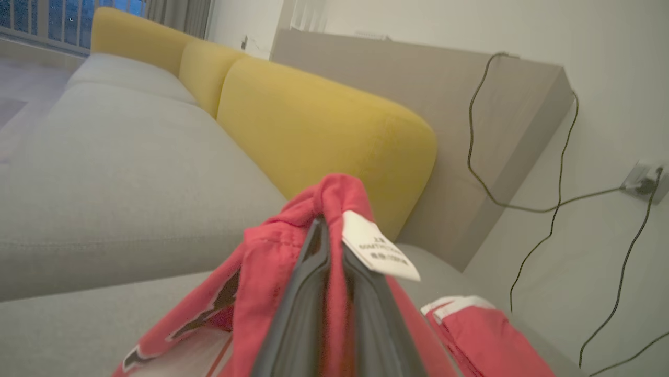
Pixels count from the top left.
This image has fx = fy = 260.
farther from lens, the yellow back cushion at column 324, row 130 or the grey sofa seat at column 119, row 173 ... the yellow back cushion
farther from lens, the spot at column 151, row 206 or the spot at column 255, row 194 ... the spot at column 255, row 194
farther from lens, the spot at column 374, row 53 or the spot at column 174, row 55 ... the spot at column 174, row 55
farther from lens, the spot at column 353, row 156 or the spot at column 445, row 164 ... the spot at column 445, row 164
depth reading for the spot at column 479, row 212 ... 643 mm
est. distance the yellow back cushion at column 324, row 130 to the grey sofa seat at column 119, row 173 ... 440 mm
